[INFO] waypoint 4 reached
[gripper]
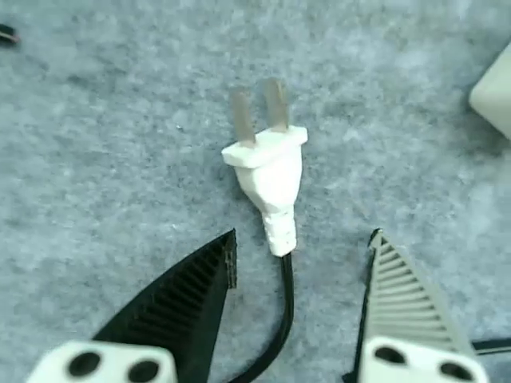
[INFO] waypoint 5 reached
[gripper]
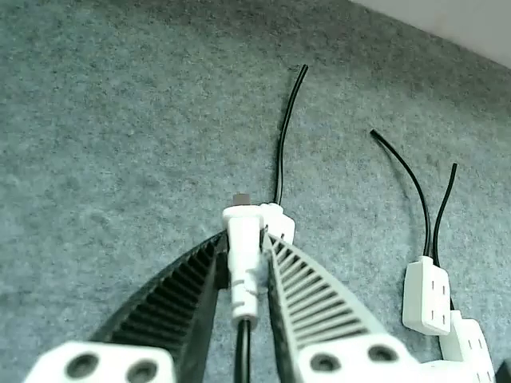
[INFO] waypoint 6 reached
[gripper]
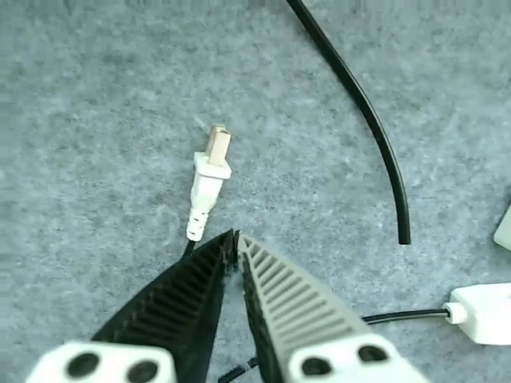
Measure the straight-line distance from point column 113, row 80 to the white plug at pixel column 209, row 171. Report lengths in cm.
about 5.8 cm
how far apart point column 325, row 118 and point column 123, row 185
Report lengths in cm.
about 9.9 cm
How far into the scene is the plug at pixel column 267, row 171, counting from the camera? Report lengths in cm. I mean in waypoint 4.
about 10.0 cm
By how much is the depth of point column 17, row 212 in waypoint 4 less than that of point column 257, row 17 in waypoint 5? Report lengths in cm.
19.4 cm
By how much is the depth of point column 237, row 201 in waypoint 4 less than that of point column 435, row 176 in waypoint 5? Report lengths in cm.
22.6 cm
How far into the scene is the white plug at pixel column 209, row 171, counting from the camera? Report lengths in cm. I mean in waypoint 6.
about 15.0 cm
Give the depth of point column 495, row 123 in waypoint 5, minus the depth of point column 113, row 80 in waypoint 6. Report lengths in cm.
27.8 cm
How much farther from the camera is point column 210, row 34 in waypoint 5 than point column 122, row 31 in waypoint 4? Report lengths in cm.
18.3 cm
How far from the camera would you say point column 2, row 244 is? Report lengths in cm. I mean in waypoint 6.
about 17.0 cm
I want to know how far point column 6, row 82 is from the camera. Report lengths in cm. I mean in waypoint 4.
about 10.4 cm
